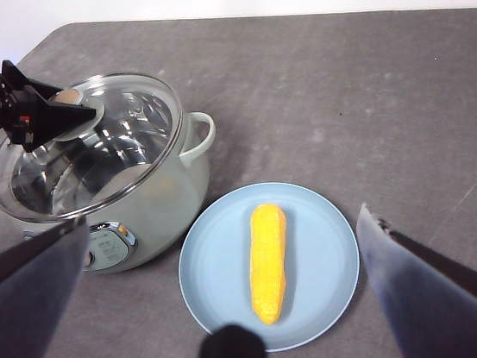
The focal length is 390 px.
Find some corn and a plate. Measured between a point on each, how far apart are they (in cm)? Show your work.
Corn: at (267, 262), depth ≈ 41.1 cm
Plate: at (323, 290), depth ≈ 41.1 cm
Difference across the image ≈ 6.5 cm
Depth difference = 41.1 - 41.1 = 0.0 cm
Total distance = sqrt(difference across the image^2 + depth difference^2) = sqrt(6.5^2 + 0.0^2) = 6.5 cm
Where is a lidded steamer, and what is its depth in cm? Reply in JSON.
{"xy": [160, 204], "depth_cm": 42.9}
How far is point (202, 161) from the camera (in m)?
0.488
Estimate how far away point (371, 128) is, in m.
0.548
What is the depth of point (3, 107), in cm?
38.1
